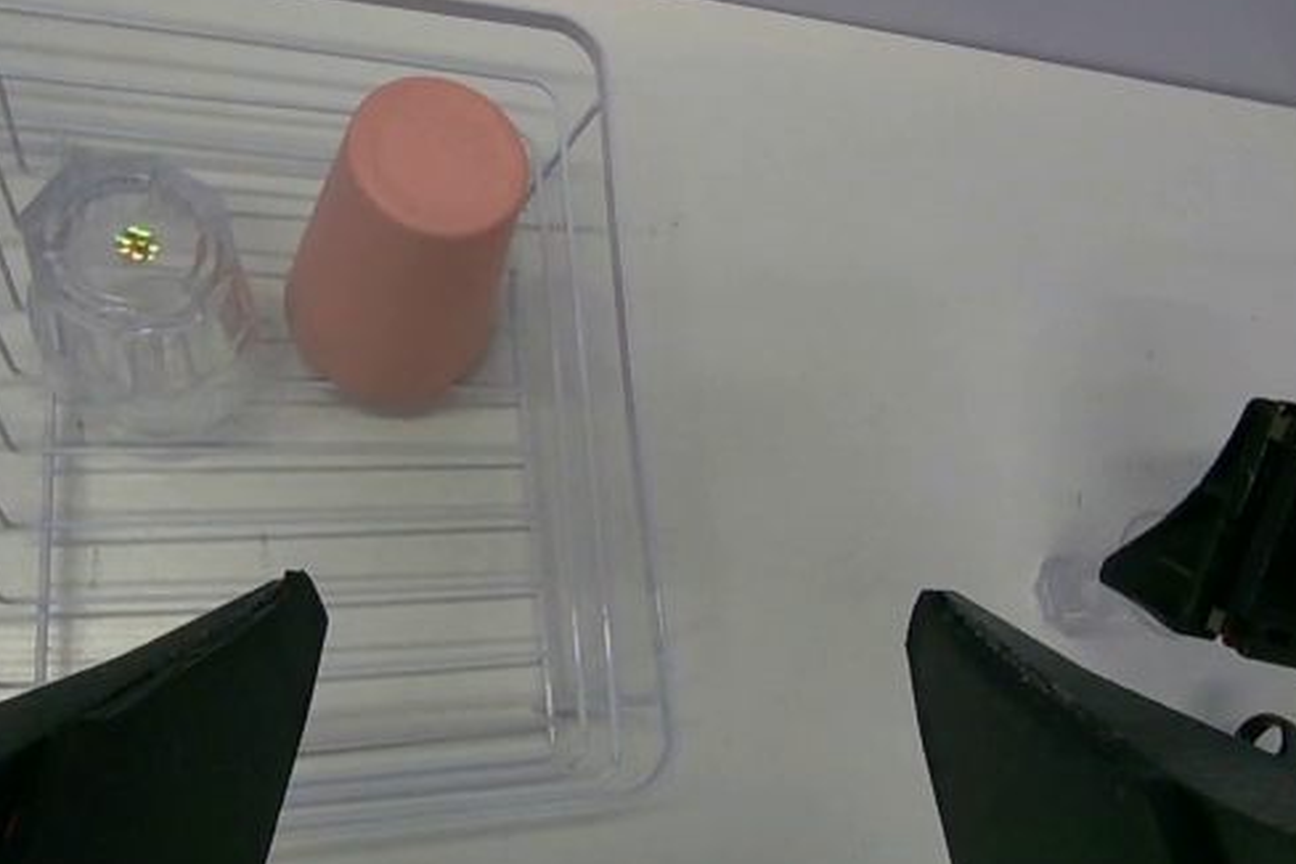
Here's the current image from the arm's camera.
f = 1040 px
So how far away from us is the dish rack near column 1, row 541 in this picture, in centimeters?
Approx. 40.3 centimeters
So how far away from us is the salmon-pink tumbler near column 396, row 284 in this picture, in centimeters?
Approx. 36.4 centimeters
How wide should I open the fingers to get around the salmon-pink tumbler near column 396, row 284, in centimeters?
Approx. 7.0 centimeters
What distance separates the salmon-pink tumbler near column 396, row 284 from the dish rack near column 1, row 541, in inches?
Approx. 7.6 inches
